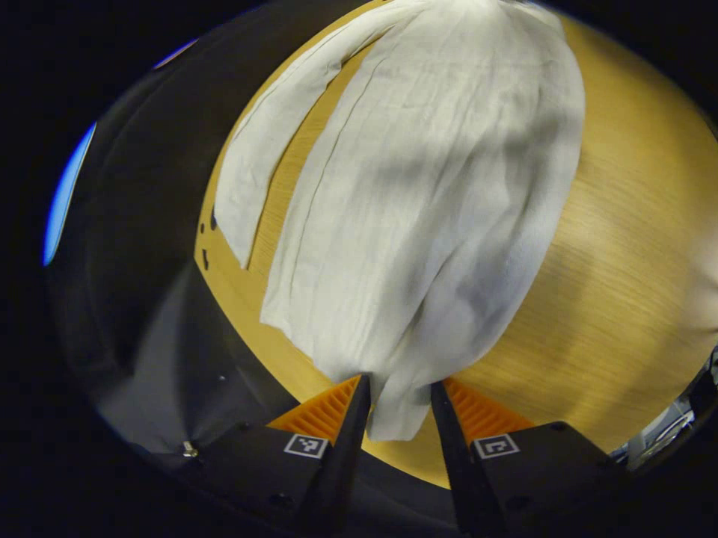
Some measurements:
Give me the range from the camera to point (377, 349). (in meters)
about 0.140 meters
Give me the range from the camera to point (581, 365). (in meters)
about 0.071 meters
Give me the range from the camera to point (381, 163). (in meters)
about 0.139 meters
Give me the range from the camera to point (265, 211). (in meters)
about 0.248 meters
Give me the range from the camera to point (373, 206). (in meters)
about 0.144 meters
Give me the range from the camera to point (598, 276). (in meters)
about 0.068 meters
